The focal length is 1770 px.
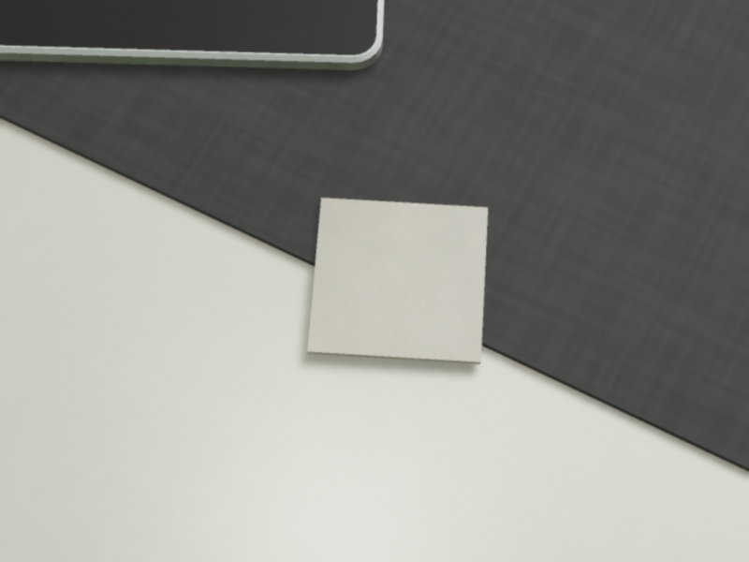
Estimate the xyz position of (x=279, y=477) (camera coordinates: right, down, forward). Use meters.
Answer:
(-0.030, 0.063, 0.565)

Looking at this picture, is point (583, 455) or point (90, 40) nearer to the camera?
point (583, 455)

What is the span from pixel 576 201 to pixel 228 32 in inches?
5.35

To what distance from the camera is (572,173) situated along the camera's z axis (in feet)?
1.994

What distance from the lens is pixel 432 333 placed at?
0.581 m

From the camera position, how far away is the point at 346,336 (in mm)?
580

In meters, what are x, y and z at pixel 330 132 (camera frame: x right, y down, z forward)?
(-0.015, -0.052, 0.615)

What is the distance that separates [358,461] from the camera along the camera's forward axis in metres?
0.567

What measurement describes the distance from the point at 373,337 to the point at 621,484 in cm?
9.3

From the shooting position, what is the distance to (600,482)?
56.4cm

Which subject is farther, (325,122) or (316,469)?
(325,122)

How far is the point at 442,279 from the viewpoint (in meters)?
0.589

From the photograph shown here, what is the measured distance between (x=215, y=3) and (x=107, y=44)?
1.62 inches

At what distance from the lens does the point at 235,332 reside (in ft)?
1.924

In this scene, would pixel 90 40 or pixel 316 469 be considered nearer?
pixel 316 469

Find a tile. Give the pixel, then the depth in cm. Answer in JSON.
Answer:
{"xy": [399, 281], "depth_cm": 58.9}

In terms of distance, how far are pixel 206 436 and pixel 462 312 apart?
3.67 inches

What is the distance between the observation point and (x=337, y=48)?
62.0 cm
